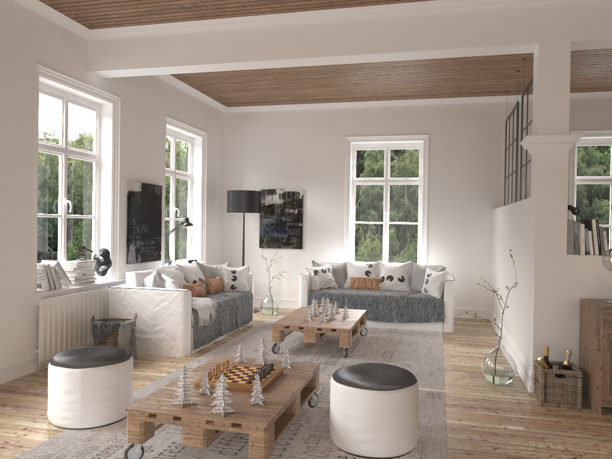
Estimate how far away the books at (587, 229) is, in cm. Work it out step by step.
Endpoints: (588, 219), (590, 254)
Real span ≈ 27.2 cm
Span in pixels = √((590 − 588)² + (254 − 219)²) = 35 px
Focal length ≈ 530 px
Distance from the camera = focal length × real span ÷ span in pixels = 530 × 27.2 ÷ 35 = 411.9 cm
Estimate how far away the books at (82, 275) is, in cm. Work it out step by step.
Endpoints: (67, 275), (94, 275)
Real span ≈ 26.1 cm
Span in pixels = 94 − 67 = 27 px
Distance from the camera = focal length × real span ÷ span in pixels = 530 × 26.1 ÷ 27 = 512.3 cm
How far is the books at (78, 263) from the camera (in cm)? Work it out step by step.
Endpoints: (61, 264), (95, 263)
Real span ≈ 33.3 cm
Span in pixels = √((95 − 61)² + (264 − 263)²) = 34 px
Distance from the camera = focal length × real span ÷ span in pixels = 530 × 33.3 ÷ 34 = 519.1 cm
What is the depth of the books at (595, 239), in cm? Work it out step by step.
Endpoints: (593, 219), (597, 255)
Real span ≈ 28.2 cm
Span in pixels = √((597 − 593)² + (255 − 219)²) = 36 px
Distance from the camera = focal length × real span ÷ span in pixels = 530 × 28.2 ÷ 36 = 415.2 cm
